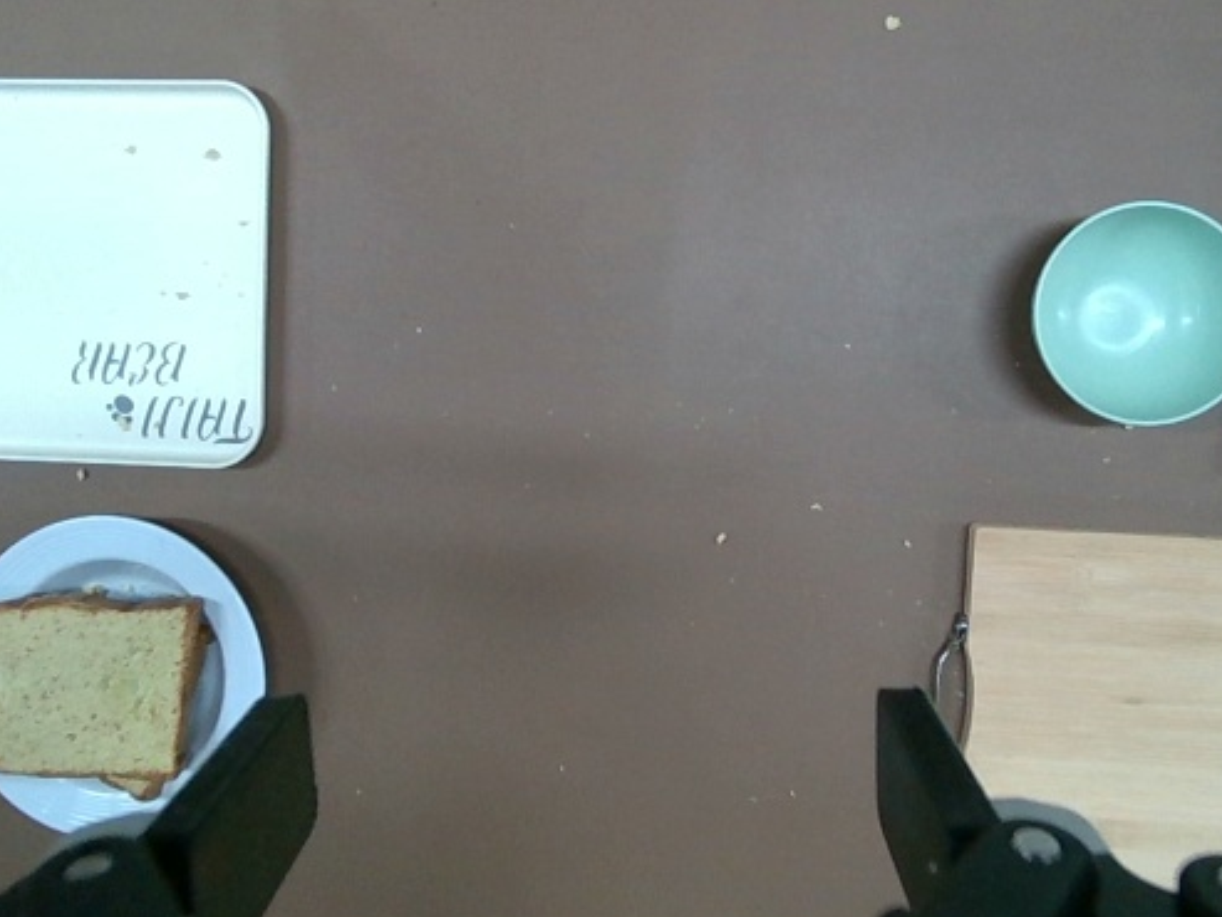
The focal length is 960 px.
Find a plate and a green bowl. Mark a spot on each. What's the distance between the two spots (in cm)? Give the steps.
Plate: pixel (209, 601), depth ~ 63.9 cm
Green bowl: pixel (1148, 313), depth ~ 60.6 cm
Difference across the image ~ 64.2 cm
Depth difference = 63.9 - 60.6 = 3.3 cm
Total distance = sqrt(difference across the image**2 + depth difference**2) = sqrt(64.2**2 + 3.3**2) = 64.3 cm
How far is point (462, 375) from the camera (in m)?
0.654
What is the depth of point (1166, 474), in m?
0.620
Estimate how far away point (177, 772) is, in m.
0.628
